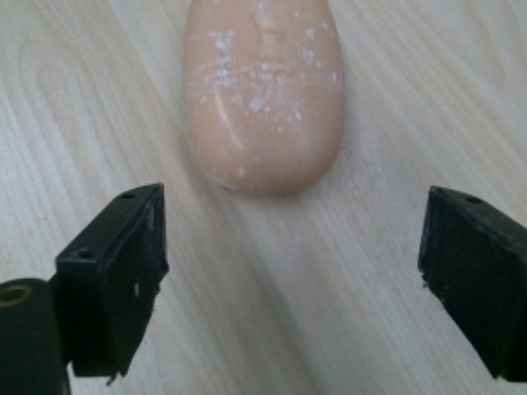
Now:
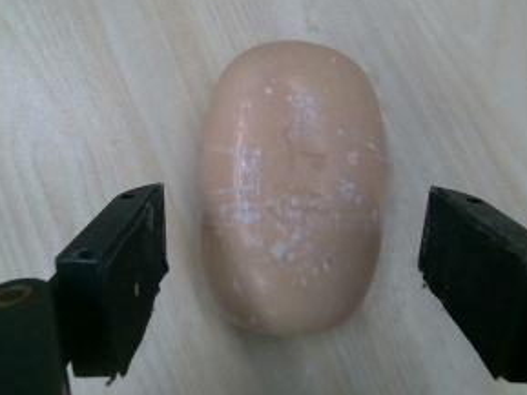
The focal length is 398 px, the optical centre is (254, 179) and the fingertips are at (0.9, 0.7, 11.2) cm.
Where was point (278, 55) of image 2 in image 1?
out of view
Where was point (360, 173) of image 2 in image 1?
[317, 45]
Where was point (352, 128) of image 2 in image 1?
[307, 11]
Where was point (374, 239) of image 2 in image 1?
[337, 97]
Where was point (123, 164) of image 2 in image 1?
[117, 79]
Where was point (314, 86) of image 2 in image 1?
out of view
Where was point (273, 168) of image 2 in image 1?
[245, 43]
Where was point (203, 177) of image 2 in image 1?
[187, 61]
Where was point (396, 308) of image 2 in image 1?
[370, 179]
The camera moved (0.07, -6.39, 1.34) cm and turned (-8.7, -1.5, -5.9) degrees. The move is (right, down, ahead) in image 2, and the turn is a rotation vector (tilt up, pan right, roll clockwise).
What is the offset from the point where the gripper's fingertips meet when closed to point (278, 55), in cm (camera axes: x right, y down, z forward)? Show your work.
Match in image 1: out of view, so can't triangulate
Depth by eye ≈ 12.5 cm
Right of the camera = (x - centre x) × depth / focal length = (278 - 254) × 12.5 / 398 = 0.8 cm
Down from the camera = (y - centre y) × depth / focal length = (55 - 179) × 12.5 / 398 = -3.9 cm
From the fingertips = (right, down, depth) - fingertips = (0.8, -3.9, 12.5) - (0.9, 0.7, 11.2) = (-0.1, -4.6, 1.3) cm
If I closed now, would that point be between the fingertips? no
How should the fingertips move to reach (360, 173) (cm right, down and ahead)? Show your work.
Match in image 1: (317, 45)
Lens distortion: small
Corrected for the turn = (317, 45) rotated by (8.7, 1.5, 5.9) degrees = (350, -19)
Parallax in y = -19 - 173 = -192 px
Pixels from centre = -19 - 179 = -198 px
Depth = (focal length × move down - pixels from centre × move ahead) / parallax = (398 × (-6.39) - (-198) × 1.34) / (-192) = (-2543.22 - (-265.32)) / (-192) = -2277.9 / (-192) = 11.9 cm
Right of the camera = (x - centre x) × depth / focal length = (360 - 254) × 11.9 / 398 = 3.2 cm
Down from the camera = (y - centre y) × depth / focal length = (173 - 179) × 11.9 / 398 = -0.2 cm
From the fingertips = (right, down, depth) - fingertips = (3.2, -0.2, 11.9) - (0.9, 0.7, 11.2) = (2.3, -0.9, 0.7) cm
If I closed now, would that point be between the fingertips? maybe
